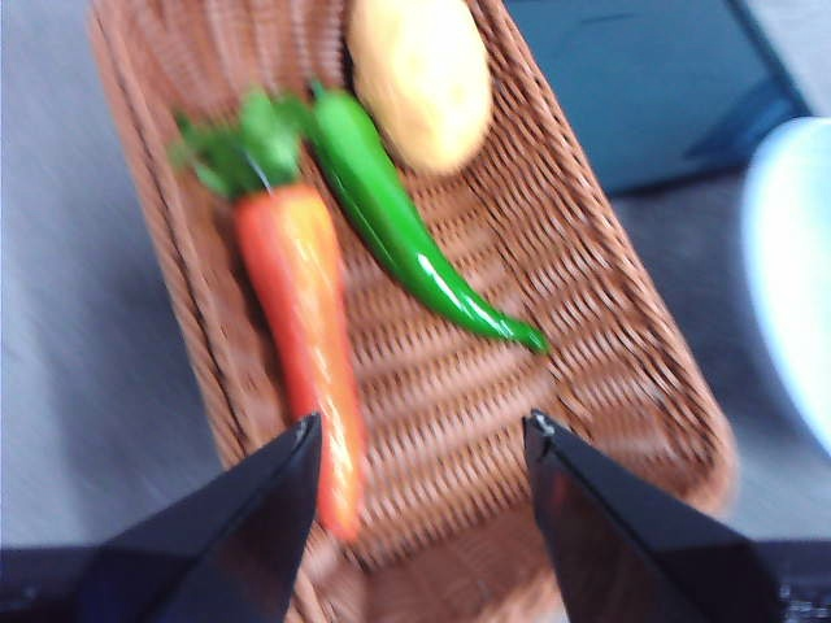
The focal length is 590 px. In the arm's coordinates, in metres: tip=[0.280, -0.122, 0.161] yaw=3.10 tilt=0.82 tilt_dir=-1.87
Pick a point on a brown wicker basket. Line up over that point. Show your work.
Brown wicker basket: at (609, 326)
Going straight down, the gripper lands at: (335, 520)
Offset right in the image ≈ 0.118 m
Offset up in the image ≈ 0.084 m
Image right, in the arm's axes = (cos(yaw), sin(yaw)) = (cos(3.10), sin(3.10)) = (-0.999, 0.042)
Image up, in the arm's axes = (-sin(yaw), cos(yaw)) = (-0.042, -0.999)
Move = offset right × image right + offset up × image up = 0.118 × (-0.999, 0.042) + 0.084 × (-0.042, -0.999) = (-0.121, -0.079) m
Target = tip + move = (0.280, -0.122) + (-0.121, -0.079) = (0.159, -0.201) m
Length of the move = √((-0.121)² + (-0.079)²) = 0.145 m
Lined up already (within 0.02 m)? 0.145 ≥ 0.02, so no
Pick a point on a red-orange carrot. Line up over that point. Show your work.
Red-orange carrot: at (300, 318)
Going straight down, the gripper lands at: (335, 520)
Offset right in the image ≈ -0.025 m
Offset up in the image ≈ 0.072 m
Image right, in the arm's axes = (cos(yaw), sin(yaw)) = (cos(3.10), sin(3.10)) = (-0.999, 0.042)
Image up, in the arm's axes = (-sin(yaw), cos(yaw)) = (-0.042, -0.999)
Move = offset right × image right + offset up × image up = -0.025 × (-0.999, 0.042) + 0.072 × (-0.042, -0.999) = (0.022, -0.073) m
Target = tip + move = (0.280, -0.122) + (0.022, -0.073) = (0.302, -0.195) m
Length of the move = √(0.022² + (-0.073)²) = 0.076 m
Lined up already (within 0.02 m)? 0.076 ≥ 0.02, so no
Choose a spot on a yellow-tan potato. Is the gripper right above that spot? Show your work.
Yellow-tan potato: at (418, 78)
Going straight down, the gripper lands at: (335, 520)
Offset right in the image ≈ 0.017 m
Offset up in the image ≈ 0.185 m
Image right, in the arm's axes = (cos(yaw), sin(yaw)) = (cos(3.10), sin(3.10)) = (-0.999, 0.042)
Image up, in the arm's axes = (-sin(yaw), cos(yaw)) = (-0.042, -0.999)
Move = offset right × image right + offset up × image up = 0.017 × (-0.999, 0.042) + 0.185 × (-0.042, -0.999) = (-0.025, -0.184) m
Target = tip + move = (0.280, -0.122) + (-0.025, -0.184) = (0.255, -0.306) m
Length of the move = √((-0.025)² + (-0.184)²) = 0.186 m
Lined up (within 0.02 m)? 0.186 ≥ 0.02, so no
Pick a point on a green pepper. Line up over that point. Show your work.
Green pepper: at (401, 227)
Going straight down, the gripper lands at: (335, 520)
Offset right in the image ≈ 0.017 m
Offset up in the image ≈ 0.124 m
Image right, in the arm's axes = (cos(yaw), sin(yaw)) = (cos(3.10), sin(3.10)) = (-0.999, 0.042)
Image up, in the arm's axes = (-sin(yaw), cos(yaw)) = (-0.042, -0.999)
Move = offset right × image right + offset up × image up = 0.017 × (-0.999, 0.042) + 0.124 × (-0.042, -0.999) = (-0.022, -0.123) m
Target = tip + move = (0.280, -0.122) + (-0.022, -0.123) = (0.258, -0.245) m
Length of the move = √((-0.022)² + (-0.123)²) = 0.125 m
Lined up already (within 0.02 m)? 0.125 ≥ 0.02, so no
